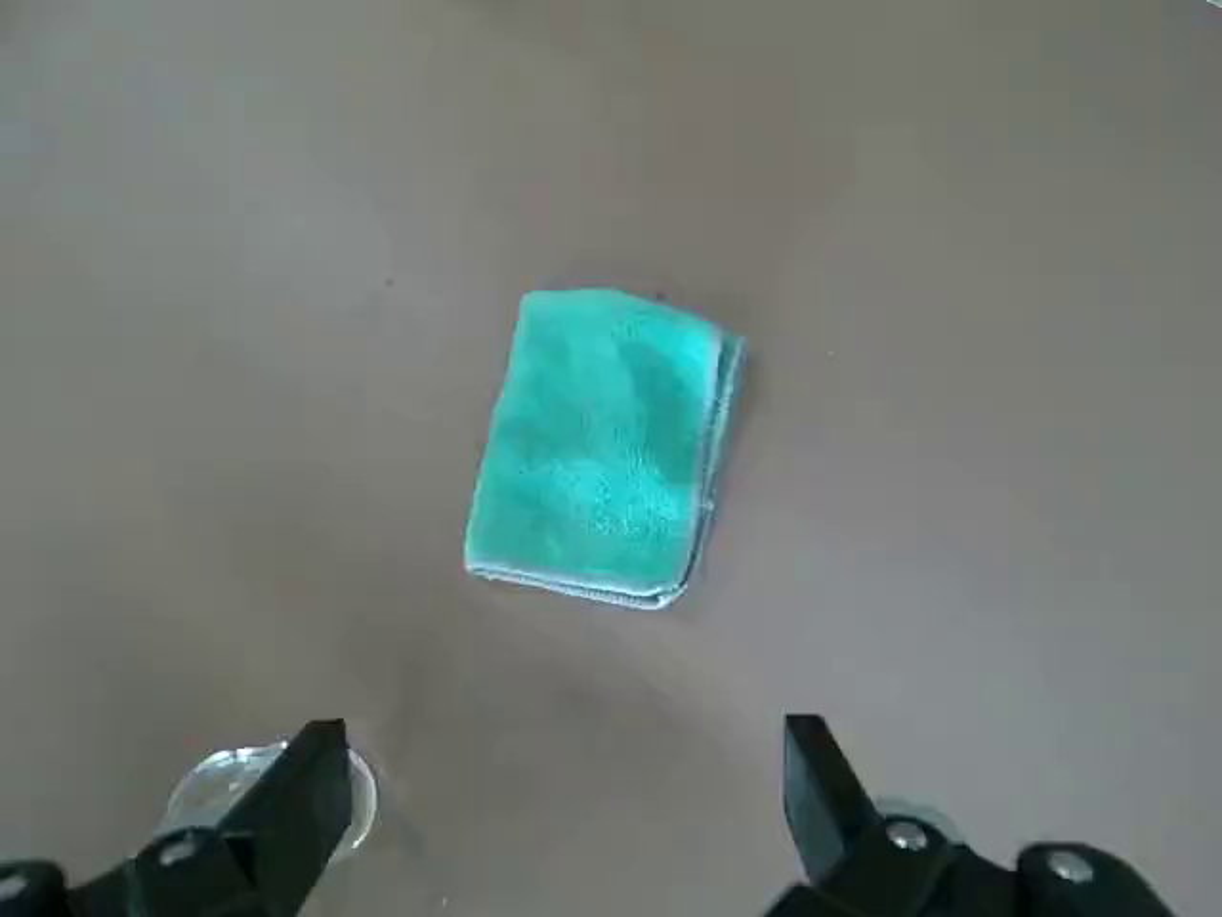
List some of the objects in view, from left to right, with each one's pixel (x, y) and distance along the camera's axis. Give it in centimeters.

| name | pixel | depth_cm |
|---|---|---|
| clear plastic cup | [212, 786] | 31.0 |
| teal folded cloth | [596, 480] | 35.6 |

